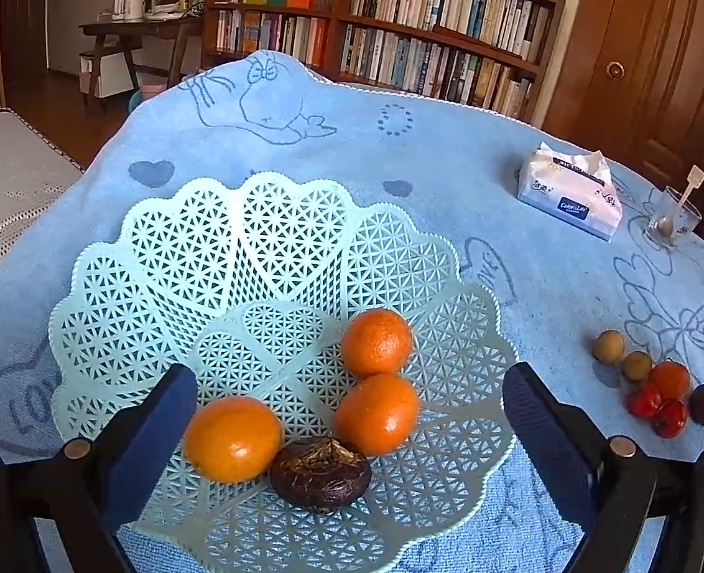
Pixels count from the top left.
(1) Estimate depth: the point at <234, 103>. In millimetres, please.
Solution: 343
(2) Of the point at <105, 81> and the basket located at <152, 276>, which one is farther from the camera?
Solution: point at <105, 81>
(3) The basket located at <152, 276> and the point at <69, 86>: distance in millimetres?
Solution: 4275
